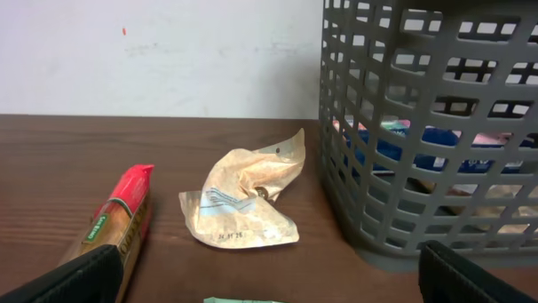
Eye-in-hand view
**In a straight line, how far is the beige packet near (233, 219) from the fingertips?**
Looks like 20.9 centimetres.

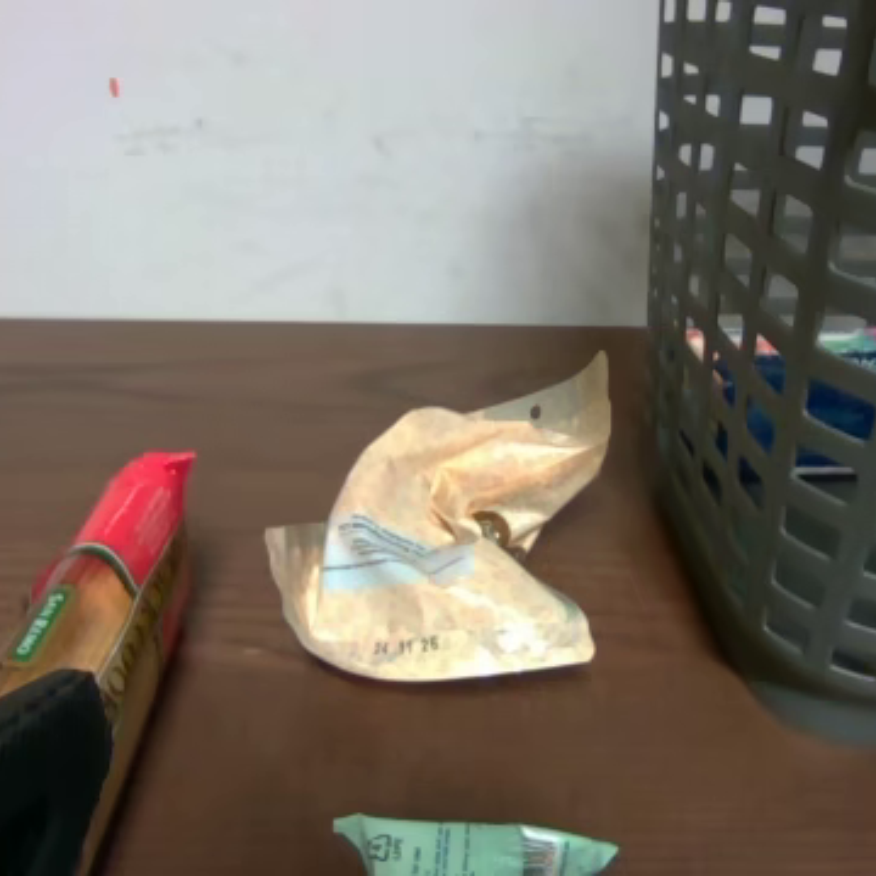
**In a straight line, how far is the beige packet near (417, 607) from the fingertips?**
Looks like 20.8 centimetres.

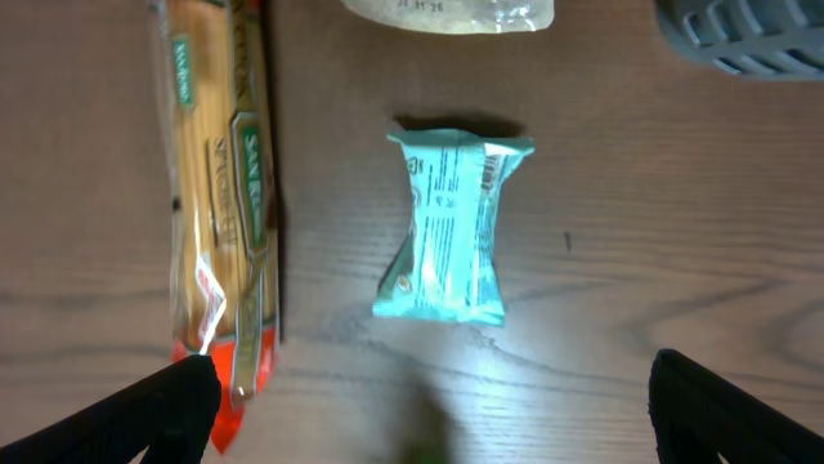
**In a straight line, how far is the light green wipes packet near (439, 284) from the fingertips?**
Looks like 16.2 centimetres.

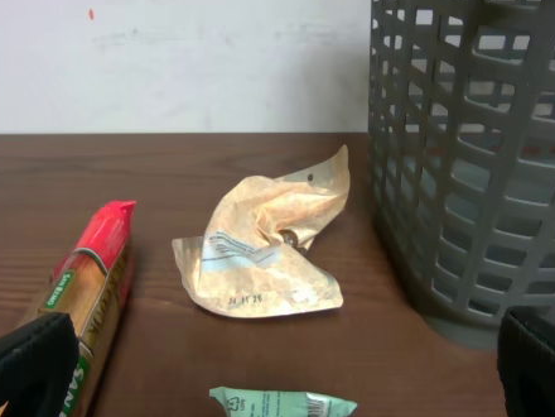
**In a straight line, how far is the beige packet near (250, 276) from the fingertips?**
Looks like 20.8 centimetres.

